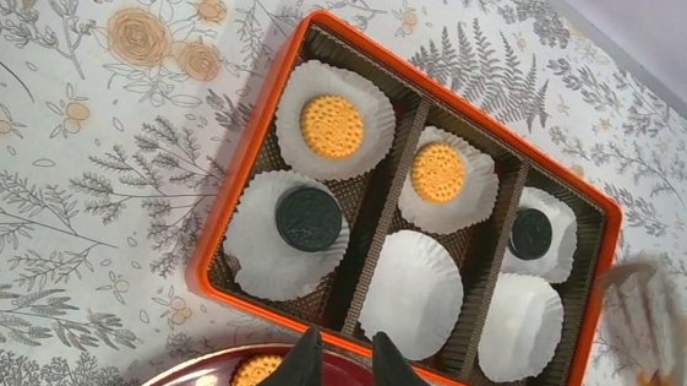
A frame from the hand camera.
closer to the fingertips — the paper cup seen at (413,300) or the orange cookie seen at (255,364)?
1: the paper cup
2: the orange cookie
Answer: 2
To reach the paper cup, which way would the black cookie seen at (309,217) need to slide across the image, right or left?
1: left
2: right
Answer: 2
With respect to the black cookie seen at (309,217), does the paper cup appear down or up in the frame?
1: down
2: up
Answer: 1
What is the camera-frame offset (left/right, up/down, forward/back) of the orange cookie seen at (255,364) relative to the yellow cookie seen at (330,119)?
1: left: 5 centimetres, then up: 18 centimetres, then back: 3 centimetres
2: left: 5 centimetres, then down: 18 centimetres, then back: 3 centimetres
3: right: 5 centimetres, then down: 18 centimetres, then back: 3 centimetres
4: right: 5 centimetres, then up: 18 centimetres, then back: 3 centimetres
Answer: 2
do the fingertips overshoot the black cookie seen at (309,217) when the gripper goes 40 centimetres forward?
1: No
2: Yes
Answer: 2
